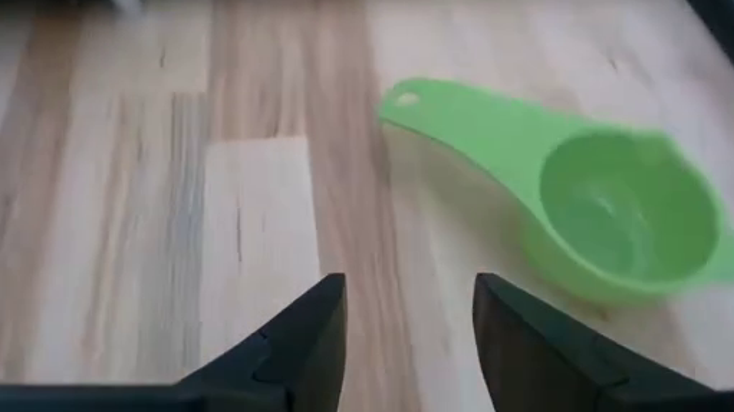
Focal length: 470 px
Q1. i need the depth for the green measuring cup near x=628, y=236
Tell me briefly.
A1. Somewhere near 0.174 meters.

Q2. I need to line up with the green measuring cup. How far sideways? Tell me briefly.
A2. Roughly 0.087 meters right for the green measuring cup.

